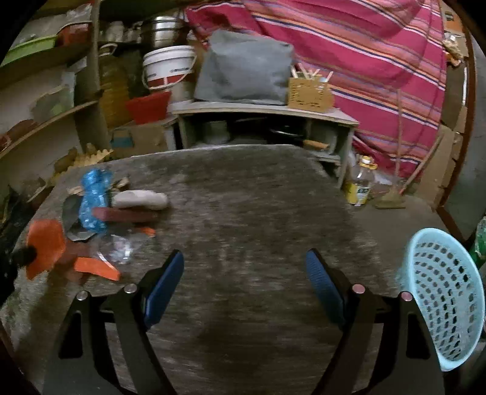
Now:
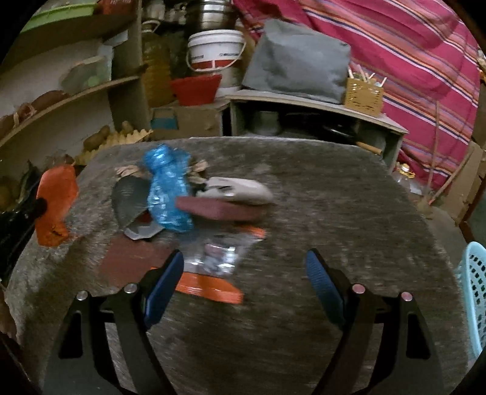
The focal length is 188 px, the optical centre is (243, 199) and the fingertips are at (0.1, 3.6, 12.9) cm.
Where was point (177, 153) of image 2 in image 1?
[104, 174]
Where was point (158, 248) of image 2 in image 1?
[90, 247]
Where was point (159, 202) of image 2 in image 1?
[85, 212]
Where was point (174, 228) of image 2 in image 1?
[95, 231]
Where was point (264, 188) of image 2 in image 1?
[156, 196]
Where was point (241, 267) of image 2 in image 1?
[135, 258]
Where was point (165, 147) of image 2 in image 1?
[94, 171]
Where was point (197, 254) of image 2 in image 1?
[110, 249]
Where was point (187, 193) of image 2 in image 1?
[105, 204]
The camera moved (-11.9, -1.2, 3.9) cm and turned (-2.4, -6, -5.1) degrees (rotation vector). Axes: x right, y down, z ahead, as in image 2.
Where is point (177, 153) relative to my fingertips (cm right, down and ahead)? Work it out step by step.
Same point in image 1: (104, 174)
Lens distortion: too large to triangulate
Estimated depth ≈ 23.2 cm
Right of the camera ≈ -8.7 cm
Down from the camera ≈ -6.1 cm
From the fingertips = (right, down, depth) − fingertips = (-8.7, -6.1, 23.2) − (0.1, 3.6, 12.9) = (-8.8, -9.7, 10.3) cm
Would the fingertips close on that exact spot? no
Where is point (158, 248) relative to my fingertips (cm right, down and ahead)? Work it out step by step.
Same point in image 1: (90, 247)
Lens distortion: too large to triangulate
Estimated depth ≈ 17.9 cm
Right of the camera ≈ -9.1 cm
Down from the camera ≈ 5.2 cm
From the fingertips = (right, down, depth) − fingertips = (-9.1, 5.2, 17.9) − (0.1, 3.6, 12.9) = (-9.2, 1.6, 5.0) cm
Would the fingertips close on that exact spot? no
